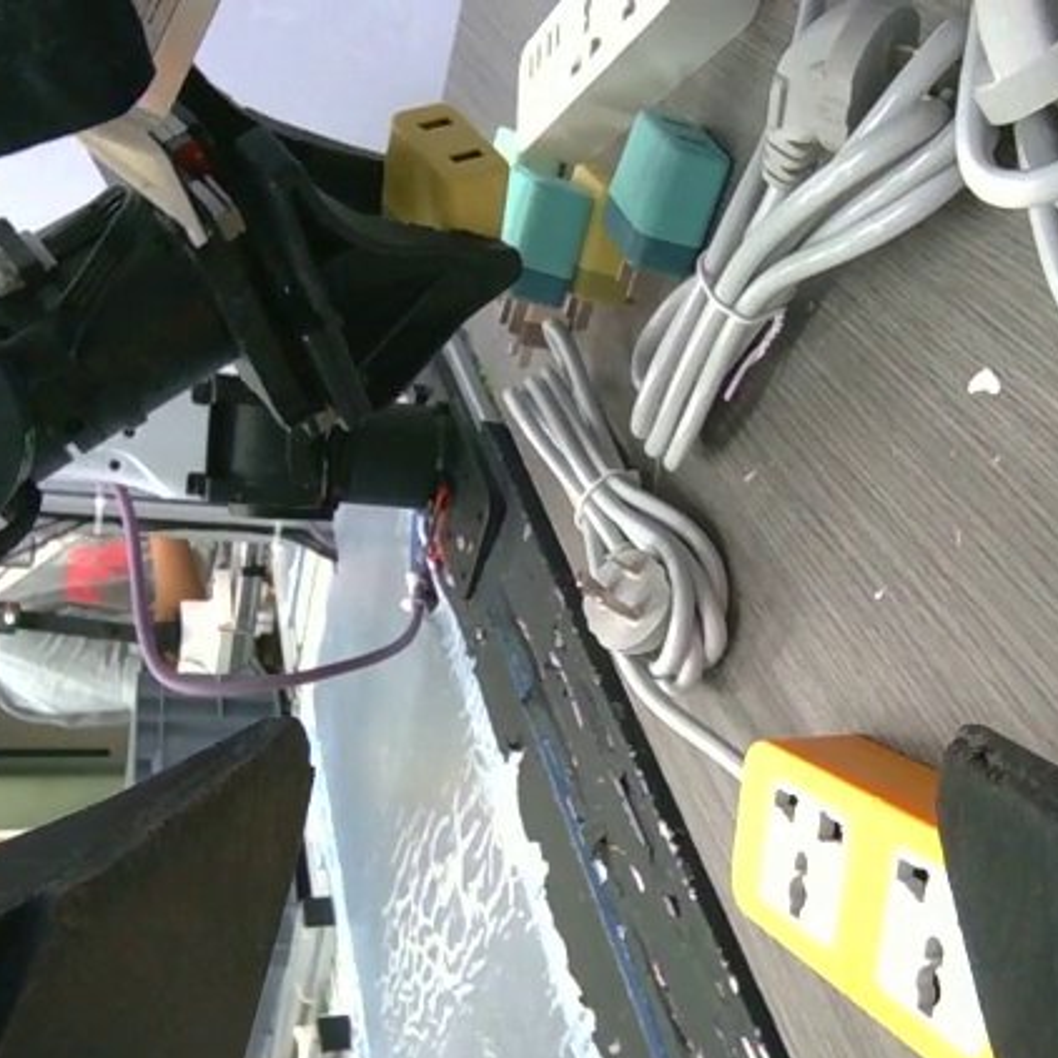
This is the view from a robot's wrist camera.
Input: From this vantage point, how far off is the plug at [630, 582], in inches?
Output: 14.4 in
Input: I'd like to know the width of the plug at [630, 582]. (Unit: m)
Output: 0.029 m
